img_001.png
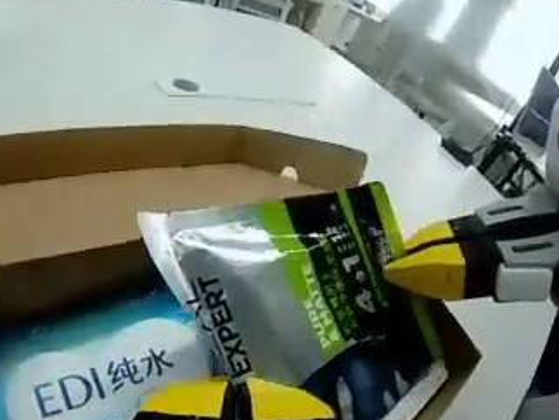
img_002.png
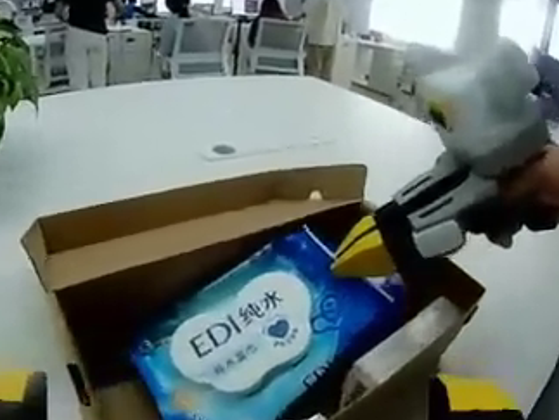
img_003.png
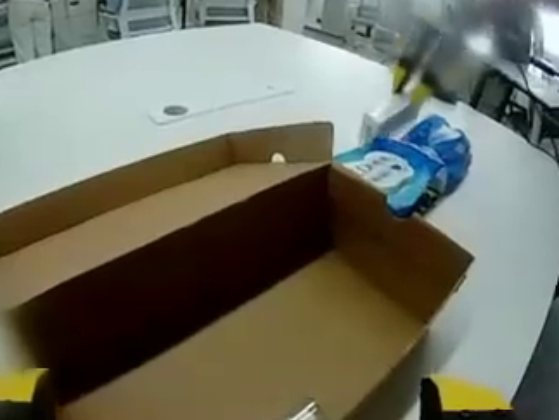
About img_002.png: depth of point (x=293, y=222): 0.31m
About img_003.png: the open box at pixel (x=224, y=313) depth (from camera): 0.29m
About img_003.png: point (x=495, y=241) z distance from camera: 0.42m
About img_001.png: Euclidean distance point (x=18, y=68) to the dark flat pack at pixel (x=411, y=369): 0.56m
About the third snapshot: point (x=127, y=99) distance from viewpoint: 0.59m
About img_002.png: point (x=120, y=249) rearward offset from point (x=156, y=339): 0.07m
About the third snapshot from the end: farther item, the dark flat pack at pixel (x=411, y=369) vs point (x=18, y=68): point (x=18, y=68)
